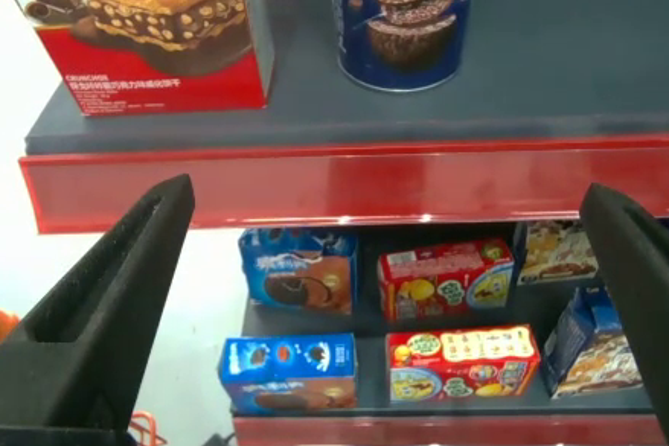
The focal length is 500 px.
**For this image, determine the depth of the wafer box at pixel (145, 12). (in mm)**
218 mm.

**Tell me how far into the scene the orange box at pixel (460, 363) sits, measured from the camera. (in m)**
0.490 m.

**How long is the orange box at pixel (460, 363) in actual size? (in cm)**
14.8 cm.

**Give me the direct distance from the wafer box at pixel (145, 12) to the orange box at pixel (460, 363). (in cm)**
40.8 cm.

